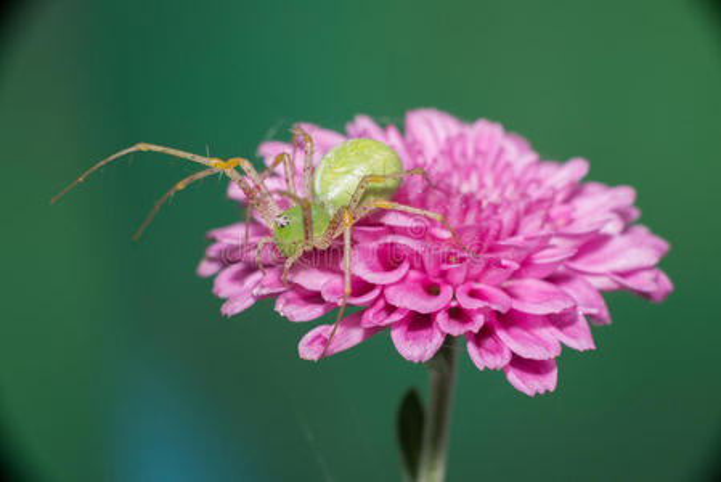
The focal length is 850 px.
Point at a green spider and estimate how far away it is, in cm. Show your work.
Pixel: (312, 211)
Edge pixels: (65, 188), (440, 214)
Size in pixels = √((440 - 65)² + (214 - 188)²) = 376 px
Physical size ≈ 3.7 cm
Distance = focal length × physical size / size in pixels = 850 × 3.7 / 376 = 8.4 cm
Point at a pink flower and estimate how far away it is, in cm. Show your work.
Pixel: (439, 277)
Edge pixels: (204, 257), (667, 248)
Size in pixels = √((667 - 204)² + (257 - 248)²) = 463 px
Physical size ≈ 4.5 cm
Distance = focal length × physical size / size in pixels = 850 × 4.5 / 463 = 8.3 cm
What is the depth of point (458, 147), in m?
0.096
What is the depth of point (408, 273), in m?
0.080
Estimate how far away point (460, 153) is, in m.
0.096
